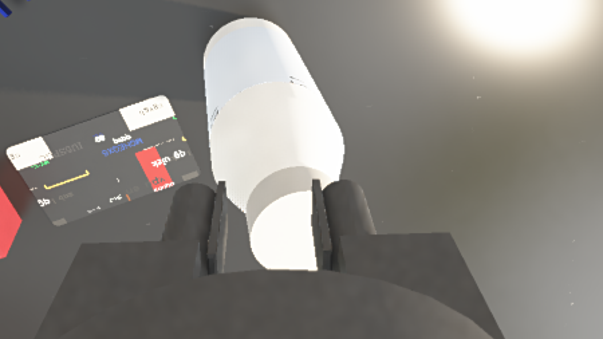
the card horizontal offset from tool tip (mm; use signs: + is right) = -88
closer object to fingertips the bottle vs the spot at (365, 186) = bottle
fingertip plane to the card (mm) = 150
